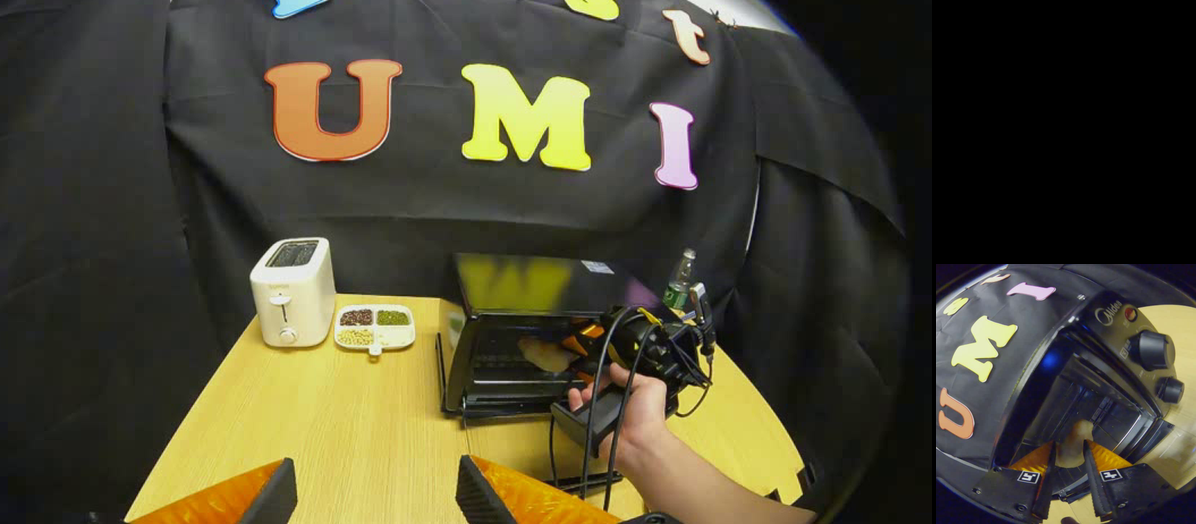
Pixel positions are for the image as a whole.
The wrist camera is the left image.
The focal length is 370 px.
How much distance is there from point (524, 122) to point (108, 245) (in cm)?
92.9

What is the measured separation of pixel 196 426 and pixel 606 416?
1.544 feet

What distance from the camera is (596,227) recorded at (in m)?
0.899

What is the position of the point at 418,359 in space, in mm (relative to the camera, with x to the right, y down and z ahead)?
(-73, 179, 559)

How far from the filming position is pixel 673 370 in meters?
0.273

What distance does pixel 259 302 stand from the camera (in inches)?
19.44

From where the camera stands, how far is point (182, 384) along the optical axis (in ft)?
2.003

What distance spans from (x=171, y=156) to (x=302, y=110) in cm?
32.0

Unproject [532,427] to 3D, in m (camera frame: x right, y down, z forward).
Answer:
(0.101, 0.248, 0.443)

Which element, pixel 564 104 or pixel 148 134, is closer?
pixel 148 134

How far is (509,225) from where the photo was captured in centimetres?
85.7

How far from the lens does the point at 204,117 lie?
1.914ft

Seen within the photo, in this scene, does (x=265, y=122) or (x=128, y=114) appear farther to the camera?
(x=265, y=122)

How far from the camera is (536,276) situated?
50.9cm

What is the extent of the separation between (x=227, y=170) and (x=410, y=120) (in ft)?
1.385

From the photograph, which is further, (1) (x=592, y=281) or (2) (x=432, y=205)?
(2) (x=432, y=205)

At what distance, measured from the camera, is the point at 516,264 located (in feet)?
1.822
